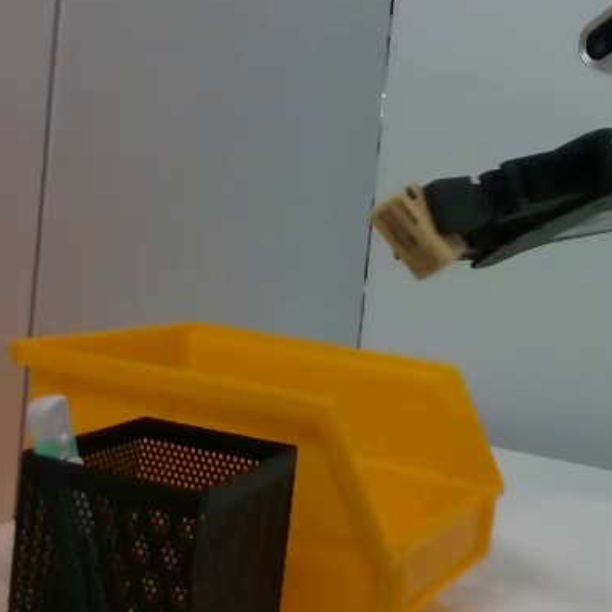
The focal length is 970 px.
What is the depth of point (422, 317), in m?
0.939
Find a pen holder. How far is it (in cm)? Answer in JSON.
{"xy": [149, 539], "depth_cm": 32.1}
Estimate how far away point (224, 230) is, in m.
0.735
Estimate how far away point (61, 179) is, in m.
0.586
